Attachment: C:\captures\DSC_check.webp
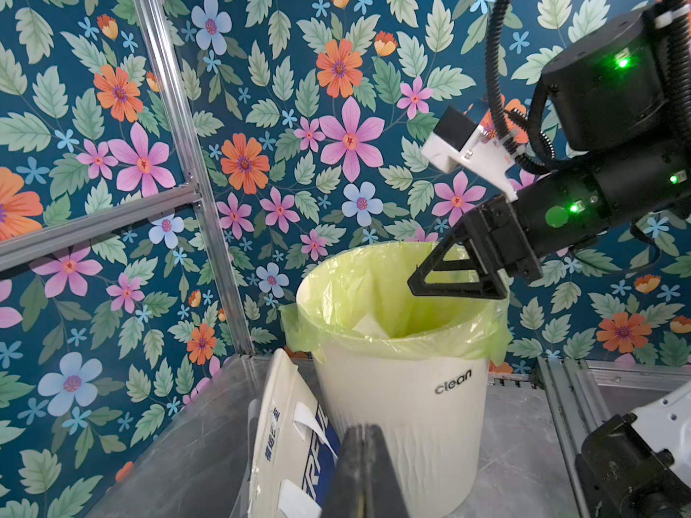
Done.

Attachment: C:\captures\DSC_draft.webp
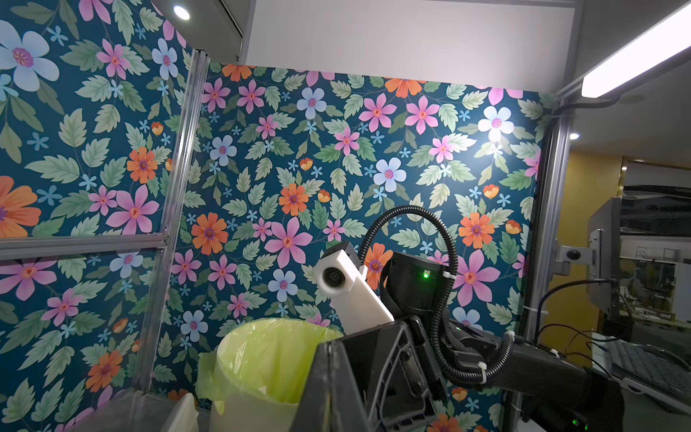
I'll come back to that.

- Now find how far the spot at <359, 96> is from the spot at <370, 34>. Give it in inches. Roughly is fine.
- Straight line: 8 in.
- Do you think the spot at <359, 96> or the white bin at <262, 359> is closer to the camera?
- The white bin at <262, 359>, by the look of it.
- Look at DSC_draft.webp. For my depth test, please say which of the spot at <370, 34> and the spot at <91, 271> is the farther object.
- The spot at <370, 34> sits farther back.
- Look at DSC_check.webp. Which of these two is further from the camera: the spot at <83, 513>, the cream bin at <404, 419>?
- That would be the spot at <83, 513>.
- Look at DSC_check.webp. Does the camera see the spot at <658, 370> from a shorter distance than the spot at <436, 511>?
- no
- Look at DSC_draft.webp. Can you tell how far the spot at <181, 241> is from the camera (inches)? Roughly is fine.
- Around 29 in.
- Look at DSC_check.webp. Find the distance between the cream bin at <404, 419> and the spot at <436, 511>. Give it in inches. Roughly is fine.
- roughly 13 in
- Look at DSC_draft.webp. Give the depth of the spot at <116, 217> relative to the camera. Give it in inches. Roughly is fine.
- The depth is 23 in.
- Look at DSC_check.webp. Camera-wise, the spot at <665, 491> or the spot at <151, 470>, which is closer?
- The spot at <665, 491> is closer to the camera.
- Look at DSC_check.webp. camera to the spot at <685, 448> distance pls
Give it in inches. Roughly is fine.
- The depth is 12 in.
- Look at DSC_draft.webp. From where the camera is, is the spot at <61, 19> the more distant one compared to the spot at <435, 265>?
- yes
